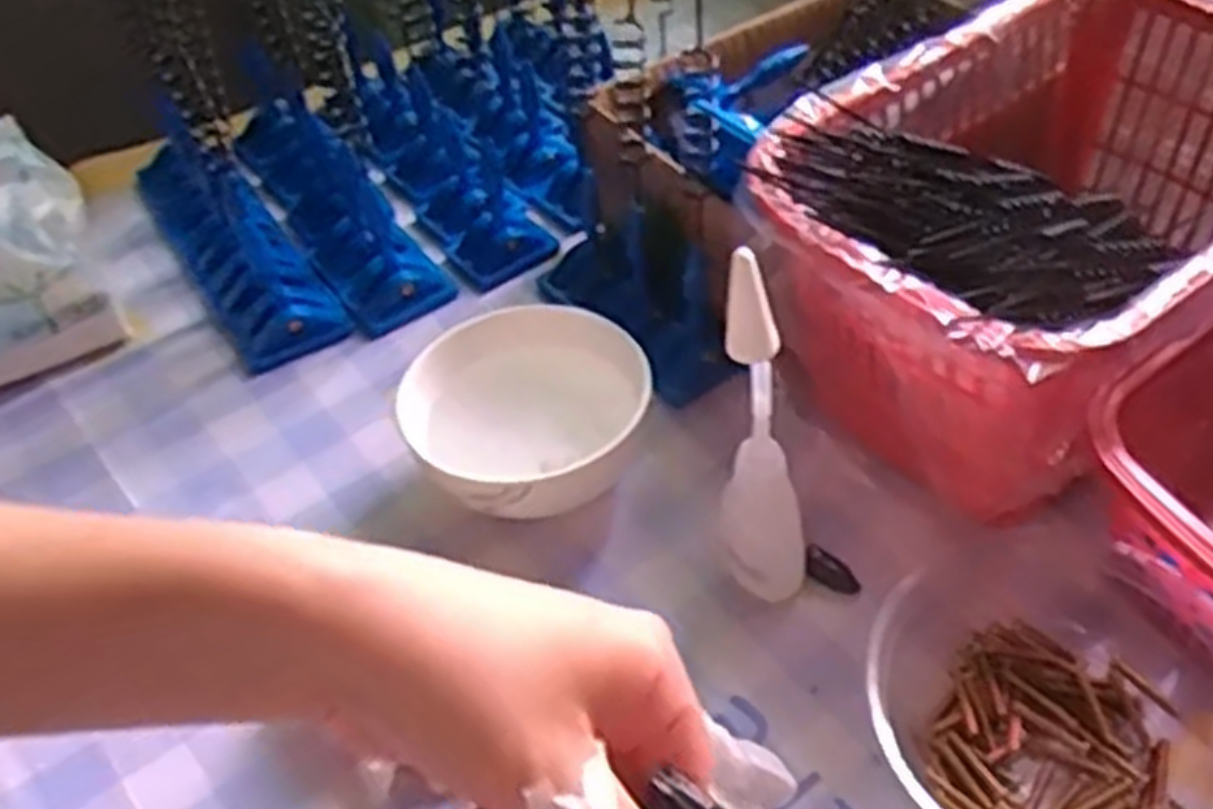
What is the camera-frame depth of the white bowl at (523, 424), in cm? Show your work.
Opposite edges: (394, 402), (651, 402)
True size across the view ≈ 9.6 cm
Size in pixels = 651 - 394 = 257 px
Focal length ≈ 1150 px
Distance from the camera = focal length × true size / size in pixels = 1150 × 9.6 / 257 = 43.0 cm
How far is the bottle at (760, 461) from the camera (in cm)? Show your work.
Opposite edges: (734, 251), (776, 604)
True size across the view ≈ 11.0 cm
Size in pixels = √((776 - 734)² + (604 - 251)²) = 355 px
Distance from the camera = focal length × true size / size in pixels = 1150 × 11.0 / 355 = 35.6 cm
